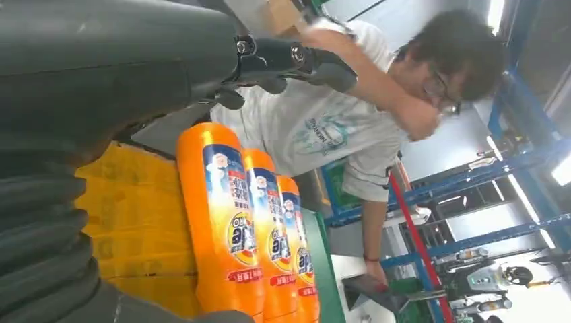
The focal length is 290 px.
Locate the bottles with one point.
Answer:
[225,215]

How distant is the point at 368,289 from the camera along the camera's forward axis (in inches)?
29.47

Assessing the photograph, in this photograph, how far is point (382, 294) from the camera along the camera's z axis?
756 mm

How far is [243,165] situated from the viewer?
425 mm
